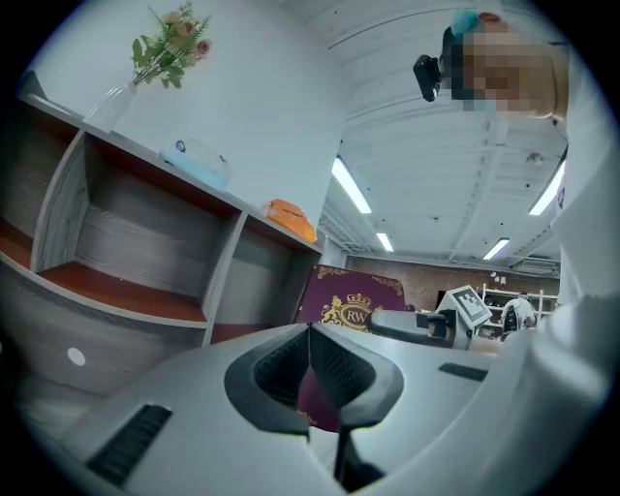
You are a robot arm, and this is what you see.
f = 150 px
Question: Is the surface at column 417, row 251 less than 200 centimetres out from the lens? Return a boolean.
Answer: False

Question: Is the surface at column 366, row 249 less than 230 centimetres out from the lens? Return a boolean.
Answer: False

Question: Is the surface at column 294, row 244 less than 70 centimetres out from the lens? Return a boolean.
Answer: True

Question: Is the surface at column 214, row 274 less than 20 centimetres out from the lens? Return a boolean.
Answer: False

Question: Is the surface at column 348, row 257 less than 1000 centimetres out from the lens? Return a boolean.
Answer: True

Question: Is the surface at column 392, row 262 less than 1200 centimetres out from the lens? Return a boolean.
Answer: True

